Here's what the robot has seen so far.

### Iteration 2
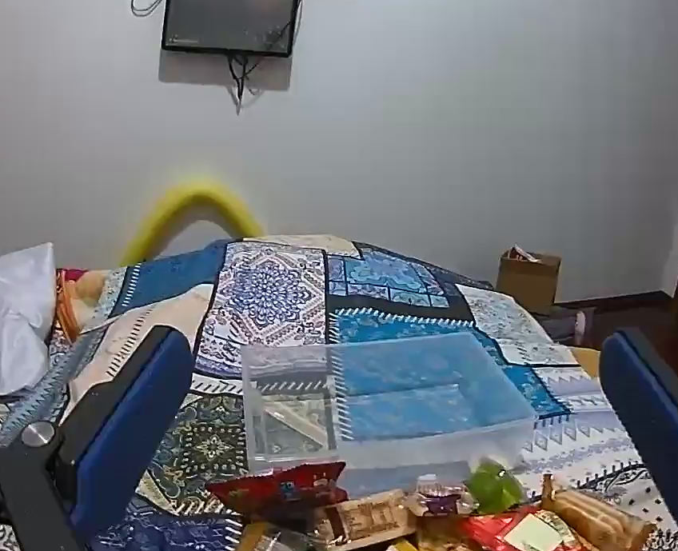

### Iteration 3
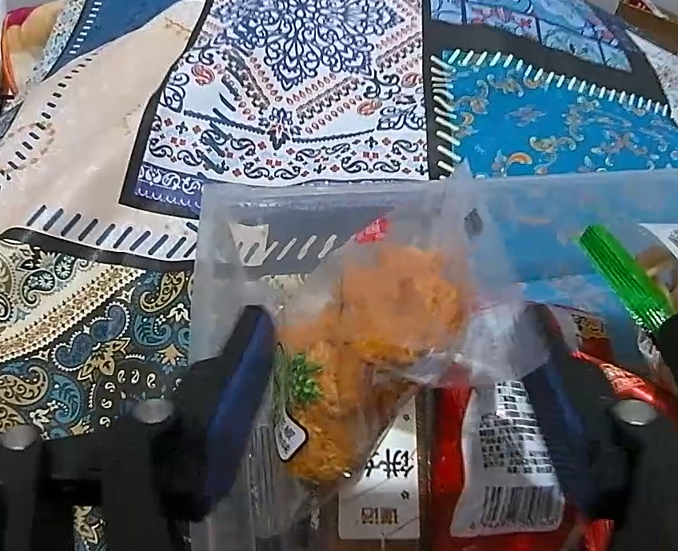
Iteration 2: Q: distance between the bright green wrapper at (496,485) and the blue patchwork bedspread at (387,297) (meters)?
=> Roughly 0.40m.
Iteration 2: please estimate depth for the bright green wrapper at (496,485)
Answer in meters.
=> Roughly 0.38m.
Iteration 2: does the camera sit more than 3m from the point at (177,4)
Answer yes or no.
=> No.
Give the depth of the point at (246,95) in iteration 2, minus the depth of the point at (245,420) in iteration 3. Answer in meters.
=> 1.32m.
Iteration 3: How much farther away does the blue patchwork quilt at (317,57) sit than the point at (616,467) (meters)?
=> Roughly 0.23m.
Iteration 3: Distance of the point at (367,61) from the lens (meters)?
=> Roughly 0.30m.
